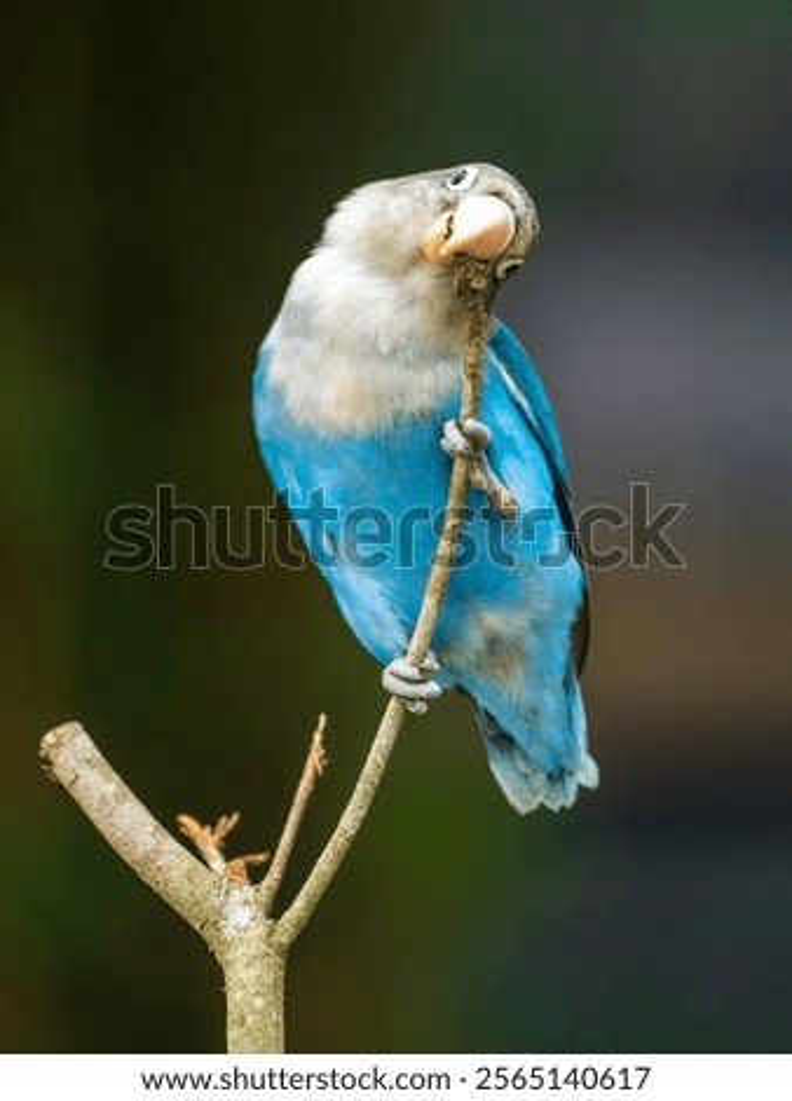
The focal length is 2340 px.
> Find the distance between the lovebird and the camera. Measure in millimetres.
525
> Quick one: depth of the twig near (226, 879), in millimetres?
488
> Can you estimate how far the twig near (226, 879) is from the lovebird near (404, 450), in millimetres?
105
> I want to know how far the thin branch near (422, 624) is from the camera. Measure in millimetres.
489
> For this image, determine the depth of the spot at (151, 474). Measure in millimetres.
590
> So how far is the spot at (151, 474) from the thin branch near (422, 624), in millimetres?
126
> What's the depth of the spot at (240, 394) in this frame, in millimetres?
587
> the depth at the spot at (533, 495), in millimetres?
540
